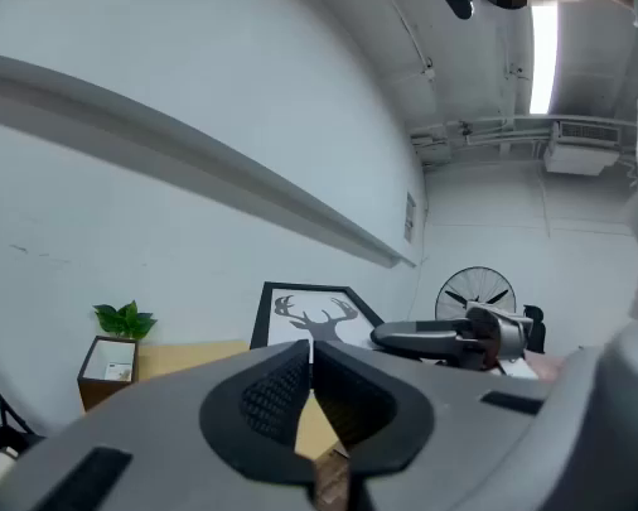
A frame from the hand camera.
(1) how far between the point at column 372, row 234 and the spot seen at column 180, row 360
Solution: 53.3 inches
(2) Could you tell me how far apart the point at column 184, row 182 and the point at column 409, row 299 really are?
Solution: 110.9 inches
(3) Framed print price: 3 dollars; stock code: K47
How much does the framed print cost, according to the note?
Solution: The framed print costs 3 dollars.
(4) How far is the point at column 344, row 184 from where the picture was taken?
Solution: 43.1 inches
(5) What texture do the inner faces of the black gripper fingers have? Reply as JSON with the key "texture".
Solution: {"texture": "bumpy, mesh-like"}
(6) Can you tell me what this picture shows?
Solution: A gripper with black fingers is seen up close in a white-walled room, with a framed deer picture, a green plant, a fan and another gripper-like device beyond it.
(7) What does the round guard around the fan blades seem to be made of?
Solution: Metal wire
